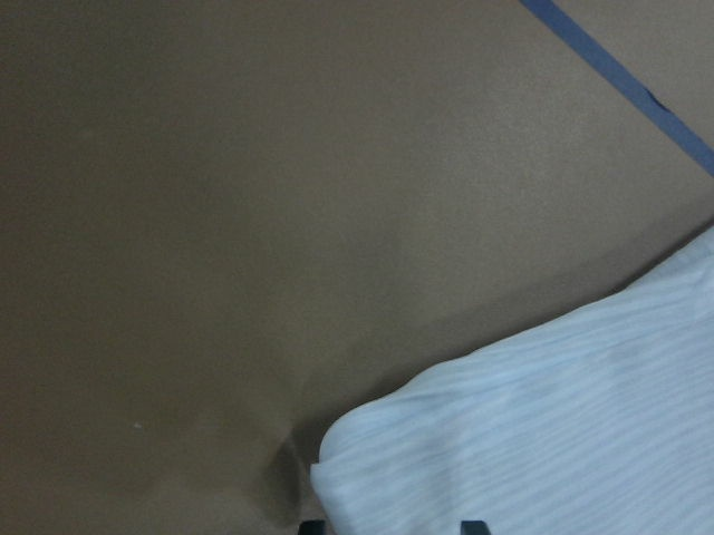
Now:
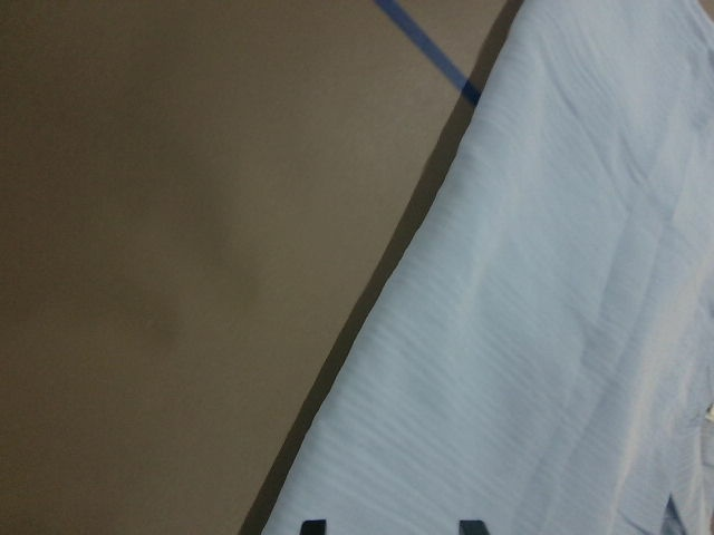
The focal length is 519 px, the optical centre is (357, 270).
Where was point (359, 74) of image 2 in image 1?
[444, 51]
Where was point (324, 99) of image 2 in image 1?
[393, 89]
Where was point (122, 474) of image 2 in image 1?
out of view
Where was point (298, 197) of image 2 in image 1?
[358, 225]
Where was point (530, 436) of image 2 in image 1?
out of view
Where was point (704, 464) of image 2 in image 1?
out of view
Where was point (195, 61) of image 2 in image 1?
[213, 48]
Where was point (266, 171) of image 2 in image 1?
[311, 190]
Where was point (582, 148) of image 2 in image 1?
out of view
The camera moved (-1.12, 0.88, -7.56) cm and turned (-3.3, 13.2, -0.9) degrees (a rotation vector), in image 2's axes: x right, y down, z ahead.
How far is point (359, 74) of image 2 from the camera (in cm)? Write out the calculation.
Match in image 1: (444, 51)
Lens distortion: small
Corrected for the turn = (444, 51) rotated by (3.3, -13.2, 0.9) degrees = (328, 18)
Shift in y = 18 - 74 = -56 px
Pixels from centre = 18 - 270 = -252 px
Depth = (focal length * move down - pixels from centre * move ahead) / shift = (519 * 0.88 - (-252) * (-7.56)) / (-56) = (456.72 - 1905.12) / (-56) = -1448.4 / (-56) = 25.9 cm
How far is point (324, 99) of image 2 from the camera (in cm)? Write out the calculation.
Match in image 1: (393, 89)
Lens distortion: small
Corrected for the turn = (393, 89) rotated by (3.3, -13.2, 0.9) degrees = (275, 52)
Shift in x = 275 - 324 = -49 px
Pixels from centre = 275 - 357 = -82 px
Depth = (focal length * move right - pixels from centre * move ahead) / shift = (519 * (-1.12) - (-82) * (-7.56)) / (-49) = (-581.28 - 619.92) / (-49) = -1201.2 / (-49) = 24.5 cm
